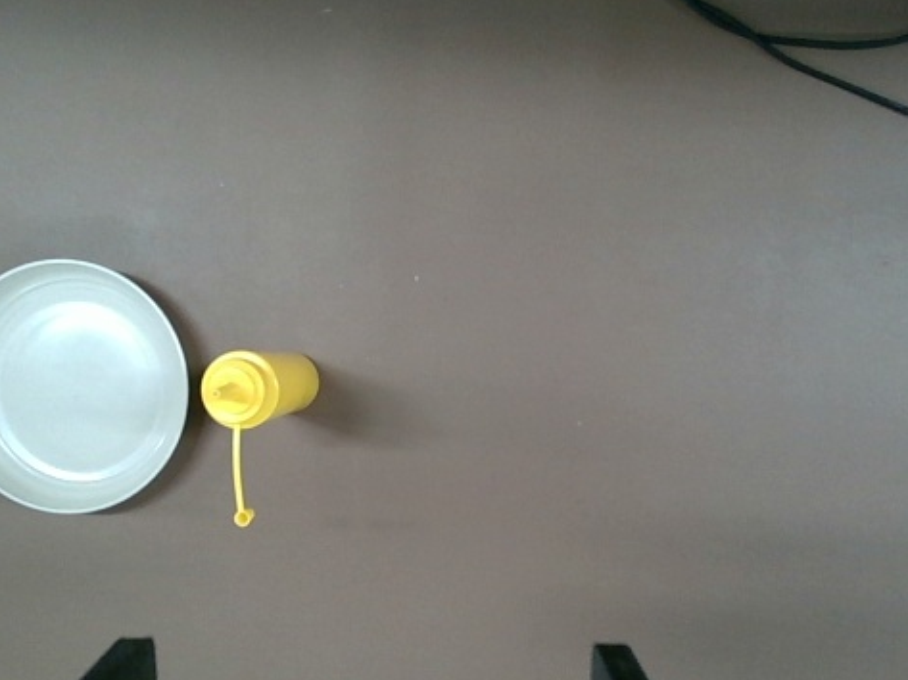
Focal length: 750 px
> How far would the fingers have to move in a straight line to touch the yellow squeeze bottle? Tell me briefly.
298 mm from the fingertips.
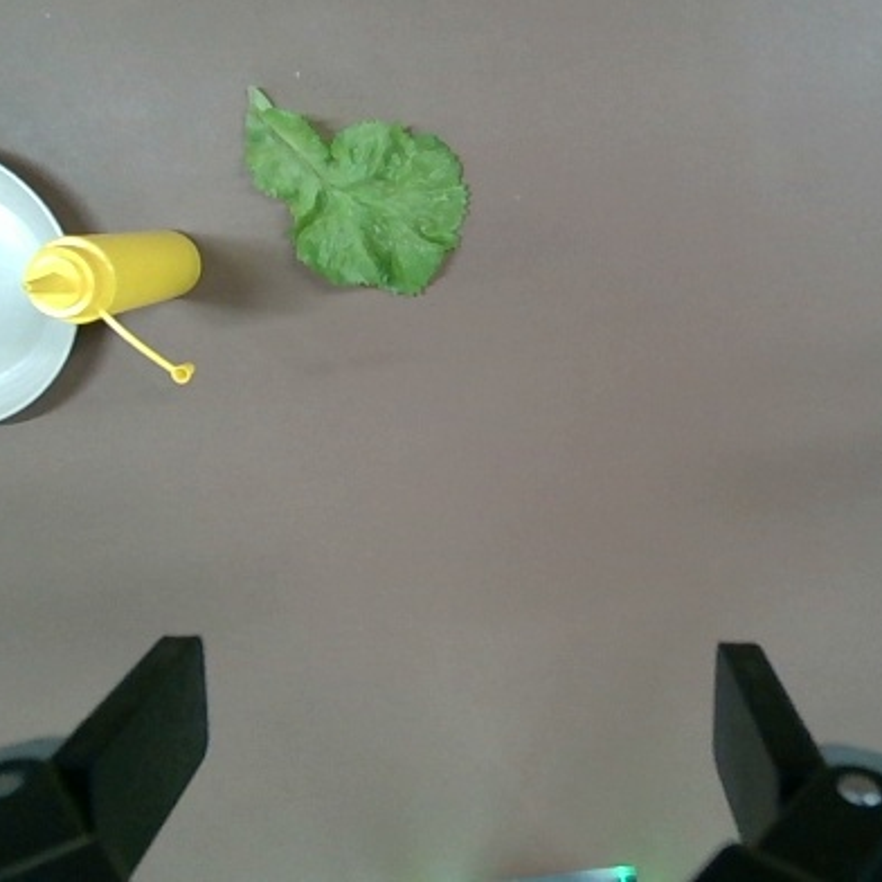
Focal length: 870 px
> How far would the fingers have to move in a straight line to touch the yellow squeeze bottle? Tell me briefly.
383 mm from the fingertips.
